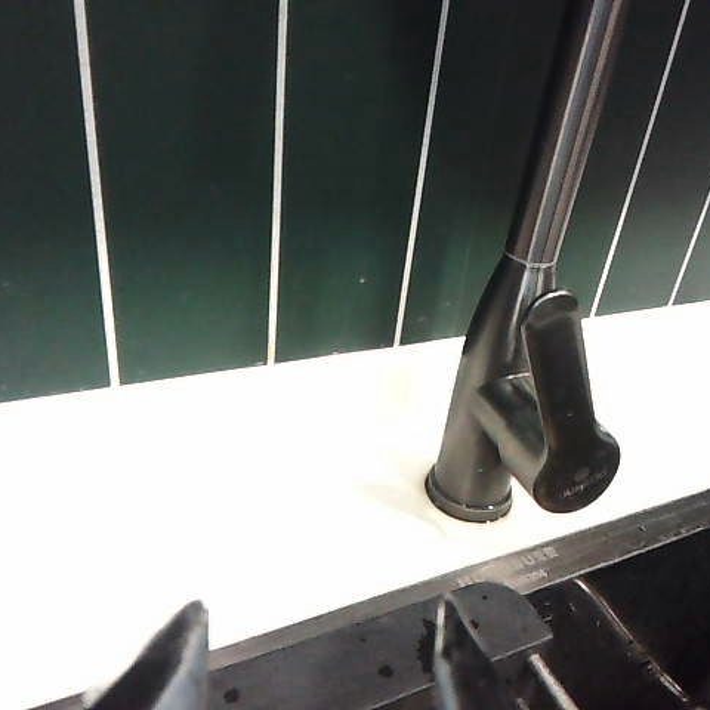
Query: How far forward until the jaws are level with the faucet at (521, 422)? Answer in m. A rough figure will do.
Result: about 0.18 m
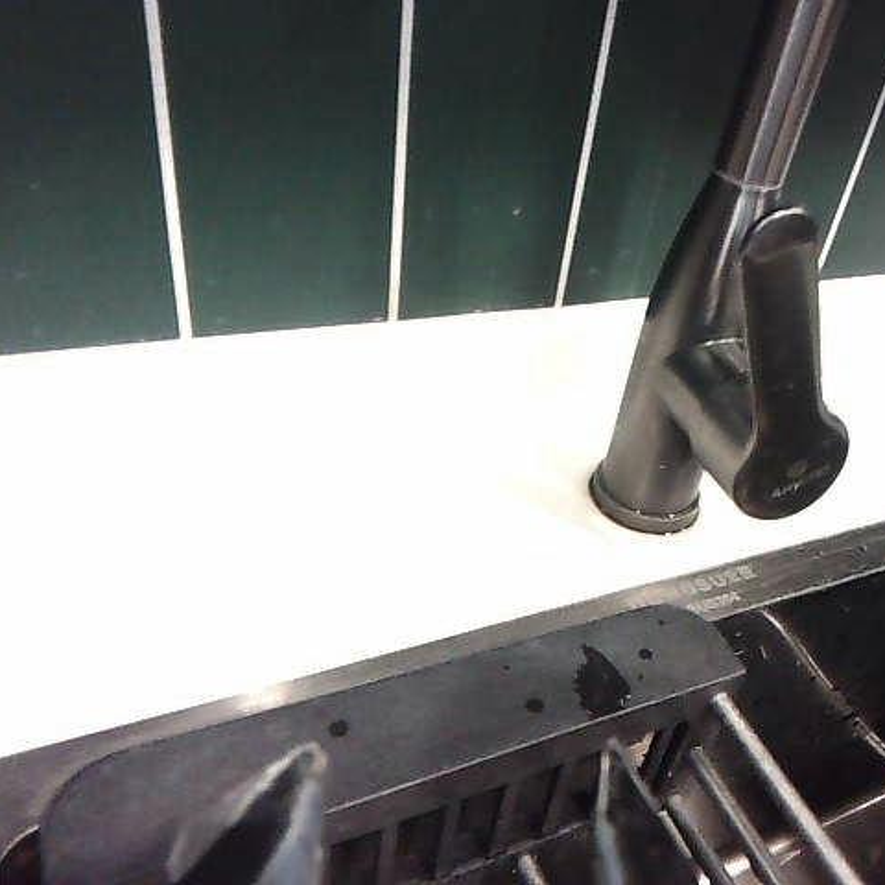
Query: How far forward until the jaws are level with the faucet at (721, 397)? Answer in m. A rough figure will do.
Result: about 0.19 m
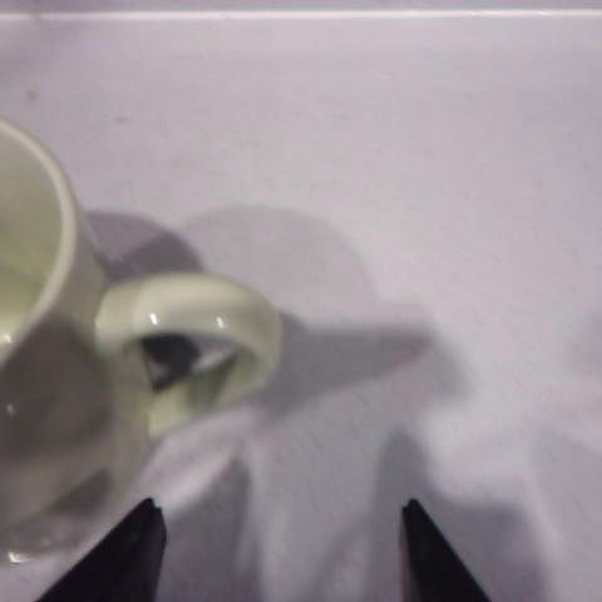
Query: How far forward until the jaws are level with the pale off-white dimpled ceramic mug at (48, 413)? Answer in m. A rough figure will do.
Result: about 0.02 m
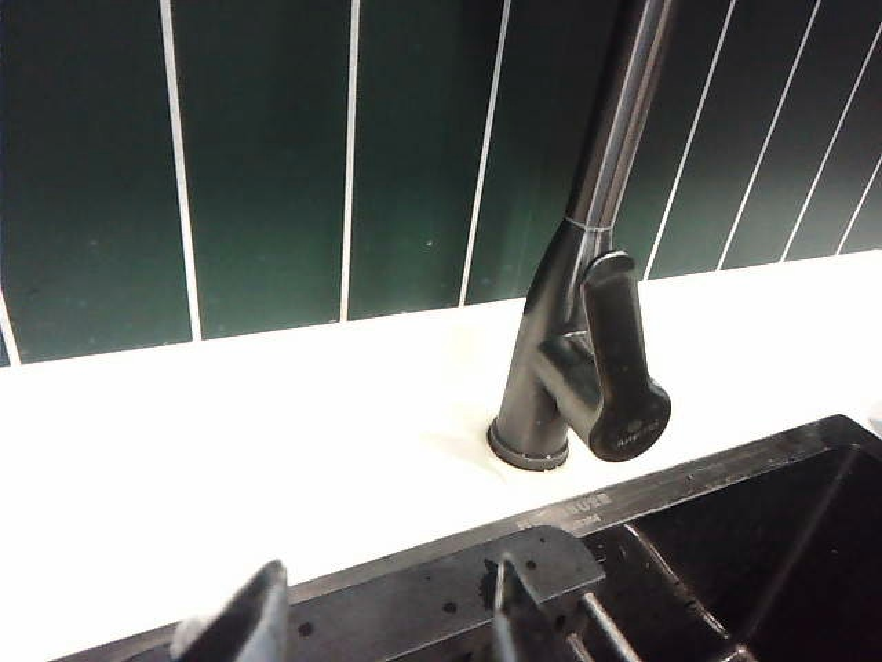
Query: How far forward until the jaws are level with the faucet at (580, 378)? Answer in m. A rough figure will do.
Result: about 0.18 m
